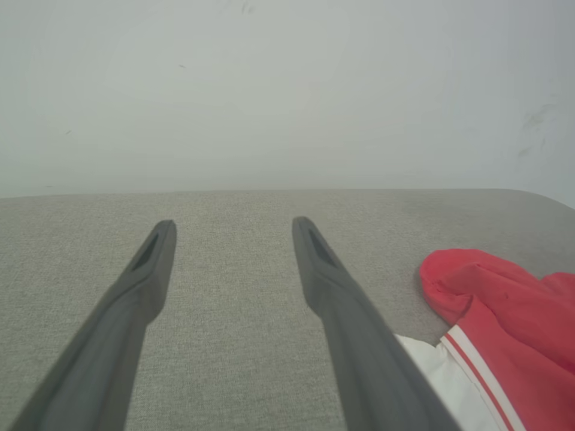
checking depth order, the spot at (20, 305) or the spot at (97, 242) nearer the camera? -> the spot at (20, 305)
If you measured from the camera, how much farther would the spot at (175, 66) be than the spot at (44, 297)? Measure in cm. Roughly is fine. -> ~24 cm
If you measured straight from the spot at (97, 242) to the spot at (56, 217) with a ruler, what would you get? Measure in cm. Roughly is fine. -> ~9 cm
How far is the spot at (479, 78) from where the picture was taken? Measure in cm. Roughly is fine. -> ~66 cm
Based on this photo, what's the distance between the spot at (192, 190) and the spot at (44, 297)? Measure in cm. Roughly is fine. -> ~39 cm
